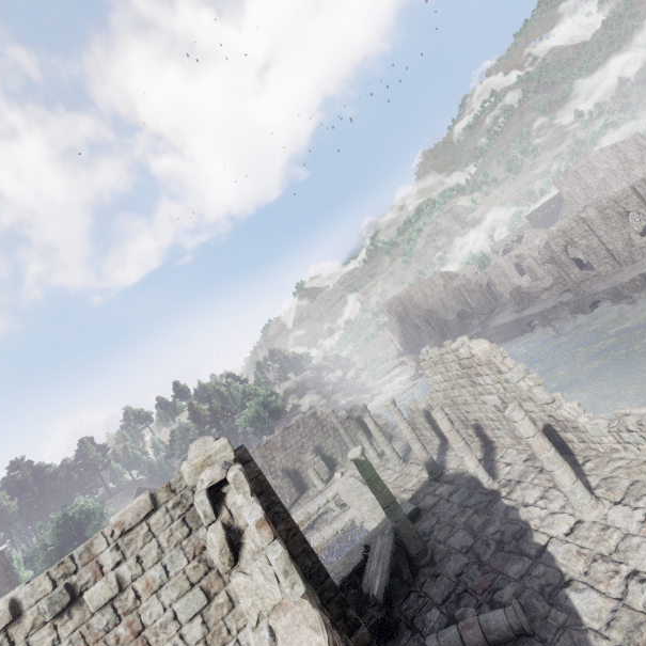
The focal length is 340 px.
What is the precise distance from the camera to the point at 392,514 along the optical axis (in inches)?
446

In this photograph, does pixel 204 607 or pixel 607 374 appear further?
pixel 607 374

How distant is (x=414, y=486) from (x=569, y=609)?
29.5ft

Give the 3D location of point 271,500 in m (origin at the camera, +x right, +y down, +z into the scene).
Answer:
(-1.13, 3.85, 7.47)

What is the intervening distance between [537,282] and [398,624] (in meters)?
49.6

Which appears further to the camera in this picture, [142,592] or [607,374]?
[607,374]

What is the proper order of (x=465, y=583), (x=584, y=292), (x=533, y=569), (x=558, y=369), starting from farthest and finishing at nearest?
(x=584, y=292) > (x=558, y=369) > (x=465, y=583) > (x=533, y=569)

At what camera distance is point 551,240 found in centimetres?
3931

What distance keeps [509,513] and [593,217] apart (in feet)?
116

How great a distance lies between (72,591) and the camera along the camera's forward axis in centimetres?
640

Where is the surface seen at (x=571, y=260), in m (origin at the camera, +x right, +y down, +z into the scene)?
(27.98, -7.09, 39.03)

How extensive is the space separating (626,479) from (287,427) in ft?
69.4

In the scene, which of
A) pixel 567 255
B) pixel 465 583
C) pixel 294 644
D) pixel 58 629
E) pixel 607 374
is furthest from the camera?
pixel 567 255

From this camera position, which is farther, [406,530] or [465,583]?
[406,530]

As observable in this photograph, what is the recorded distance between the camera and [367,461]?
1170 centimetres

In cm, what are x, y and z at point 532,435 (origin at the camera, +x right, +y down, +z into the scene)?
(557, 300, 930)

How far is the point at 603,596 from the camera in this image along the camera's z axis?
736cm

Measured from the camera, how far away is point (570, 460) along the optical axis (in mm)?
11532

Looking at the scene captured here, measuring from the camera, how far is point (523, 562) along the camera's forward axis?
9.18 meters

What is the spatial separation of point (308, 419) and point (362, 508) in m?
11.4

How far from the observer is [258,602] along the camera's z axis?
12.0 ft

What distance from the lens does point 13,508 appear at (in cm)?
6074

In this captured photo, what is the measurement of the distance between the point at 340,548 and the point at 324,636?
14665 millimetres
